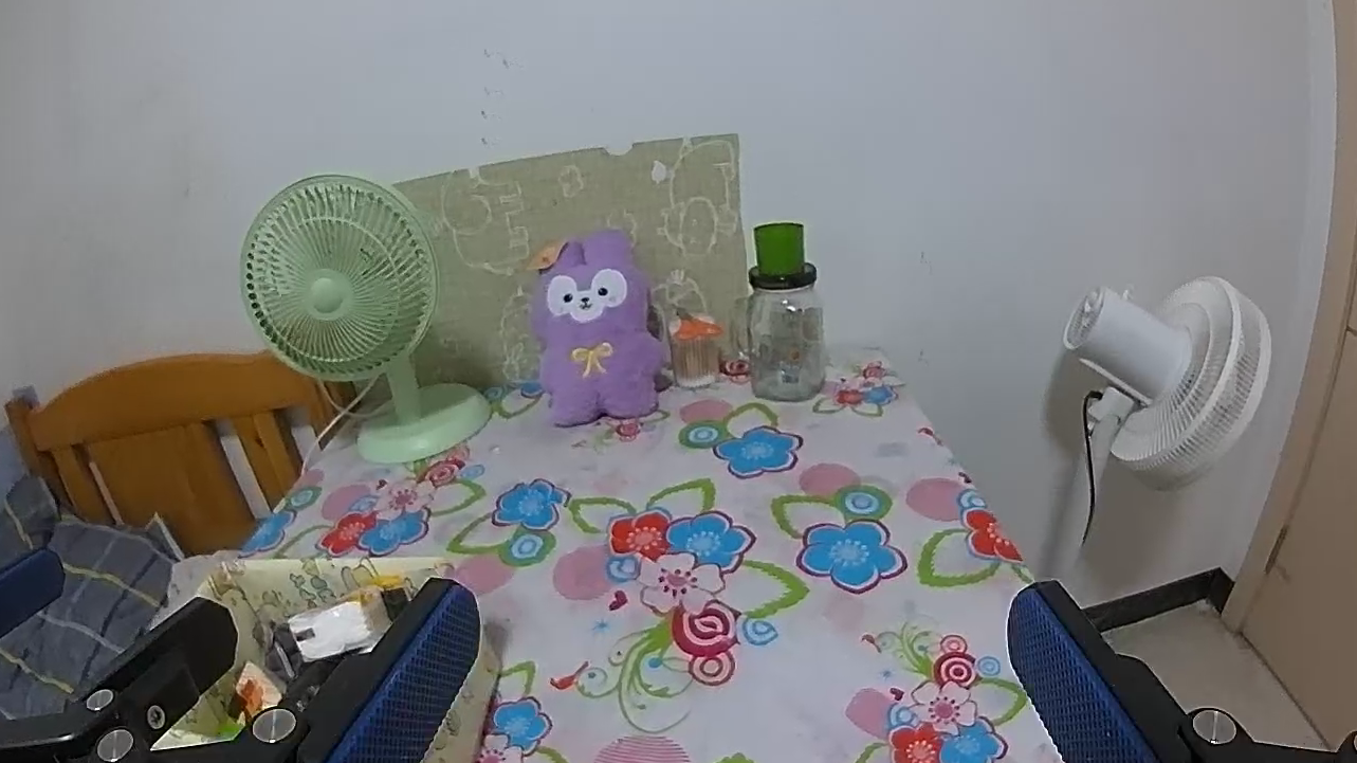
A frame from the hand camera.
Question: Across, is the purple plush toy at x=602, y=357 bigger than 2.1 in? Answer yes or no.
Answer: yes

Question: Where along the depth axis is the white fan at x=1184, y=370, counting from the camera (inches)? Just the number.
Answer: 26.4

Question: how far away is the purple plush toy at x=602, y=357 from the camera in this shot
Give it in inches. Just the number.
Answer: 26.9

